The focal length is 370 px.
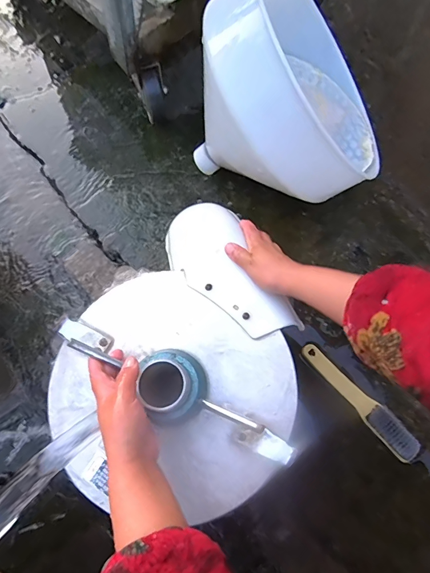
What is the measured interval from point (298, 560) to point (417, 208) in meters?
0.630

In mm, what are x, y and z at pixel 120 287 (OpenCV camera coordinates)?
(-136, 3, 538)

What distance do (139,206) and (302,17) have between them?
418 millimetres

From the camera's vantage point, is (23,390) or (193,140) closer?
(23,390)

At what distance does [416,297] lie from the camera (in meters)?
0.349

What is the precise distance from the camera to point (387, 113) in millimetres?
766

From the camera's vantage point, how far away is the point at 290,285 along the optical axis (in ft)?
1.519

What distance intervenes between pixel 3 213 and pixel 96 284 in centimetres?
25.7

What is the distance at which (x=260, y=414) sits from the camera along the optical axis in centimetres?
45.5

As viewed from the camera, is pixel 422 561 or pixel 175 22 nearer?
pixel 422 561

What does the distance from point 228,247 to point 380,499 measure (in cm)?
42.9

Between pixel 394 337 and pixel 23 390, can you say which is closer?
pixel 394 337

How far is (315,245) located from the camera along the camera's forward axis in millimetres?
680

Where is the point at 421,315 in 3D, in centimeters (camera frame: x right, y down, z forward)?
(18.8, 2.8, 33.6)

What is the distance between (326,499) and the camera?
53.1 cm

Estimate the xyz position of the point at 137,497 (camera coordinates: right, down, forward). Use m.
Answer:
(-0.072, 0.198, 0.334)

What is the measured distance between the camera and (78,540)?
55.0 centimetres

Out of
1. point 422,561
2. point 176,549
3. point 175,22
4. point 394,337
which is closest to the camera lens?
point 176,549

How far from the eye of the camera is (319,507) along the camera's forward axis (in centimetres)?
52.8

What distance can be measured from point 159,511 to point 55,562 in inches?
13.06

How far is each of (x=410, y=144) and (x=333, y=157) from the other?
0.354m

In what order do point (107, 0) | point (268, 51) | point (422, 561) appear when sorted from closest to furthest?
point (268, 51)
point (422, 561)
point (107, 0)

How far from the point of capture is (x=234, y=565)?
1.664 feet
